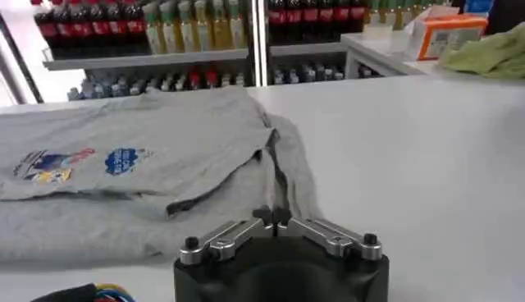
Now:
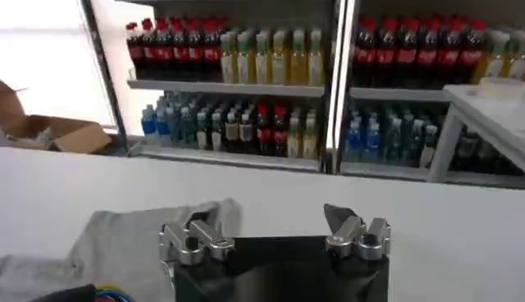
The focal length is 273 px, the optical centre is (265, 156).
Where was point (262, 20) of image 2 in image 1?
out of view
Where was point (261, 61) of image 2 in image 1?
[186, 29]
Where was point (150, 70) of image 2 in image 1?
[68, 49]
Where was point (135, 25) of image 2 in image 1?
[41, 1]
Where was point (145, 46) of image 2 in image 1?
[59, 22]
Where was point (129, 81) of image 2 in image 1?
[45, 63]
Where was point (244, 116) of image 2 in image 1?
[177, 86]
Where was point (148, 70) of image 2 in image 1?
[66, 48]
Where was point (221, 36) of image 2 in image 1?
[143, 7]
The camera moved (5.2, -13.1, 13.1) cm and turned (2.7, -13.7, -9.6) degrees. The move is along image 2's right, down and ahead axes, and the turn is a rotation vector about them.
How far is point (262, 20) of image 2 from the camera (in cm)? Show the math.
Match in image 1: out of view, so can't triangulate
Depth ≈ 132.5 cm
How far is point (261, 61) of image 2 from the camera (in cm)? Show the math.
Match in image 1: (186, 29)
Lens distortion: small
With the camera's turn undone = (186, 29) rotated by (-2.7, 13.7, 9.6) degrees = (274, 42)
Disparity in y = 42 - 61 = -19 px
Pixels from centre = 42 - 156 = -114 px
Depth = (focal length * move down - pixels from centre * move ahead) / disparity = (273 * (-13.1) - (-114) * 13.1) / (-19) = (-3576.3 - (-1493.4)) / (-19) = -2082.9 / (-19) = 109.6 cm
